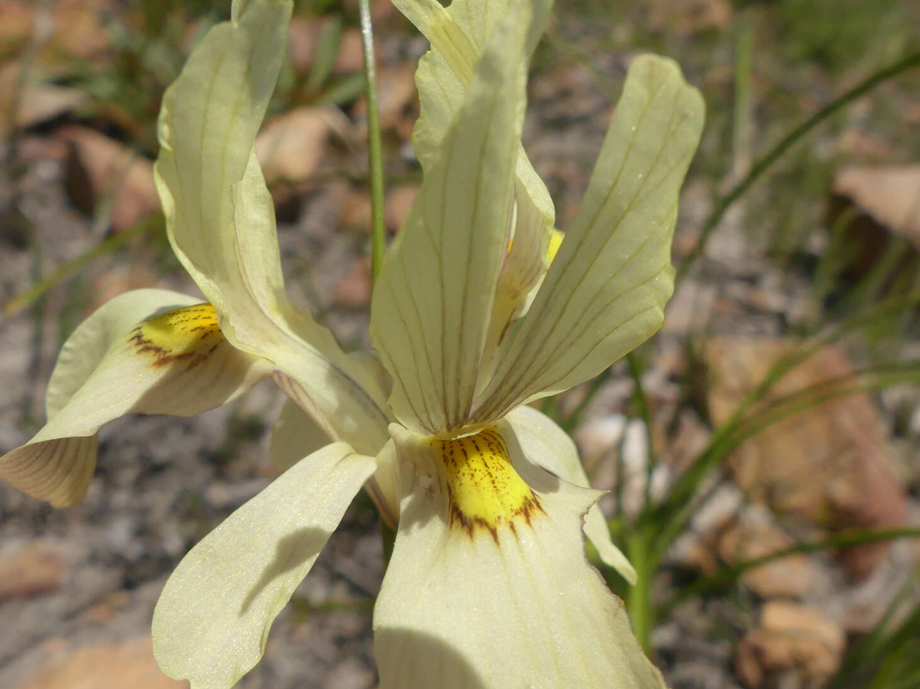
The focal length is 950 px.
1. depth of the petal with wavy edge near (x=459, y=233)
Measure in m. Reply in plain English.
I'd estimate 0.084 m.
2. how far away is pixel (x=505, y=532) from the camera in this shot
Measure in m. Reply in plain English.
0.091 m or so.
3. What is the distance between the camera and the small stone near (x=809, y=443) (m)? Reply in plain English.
About 0.228 m.
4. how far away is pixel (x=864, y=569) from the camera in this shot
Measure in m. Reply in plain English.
Around 0.219 m.
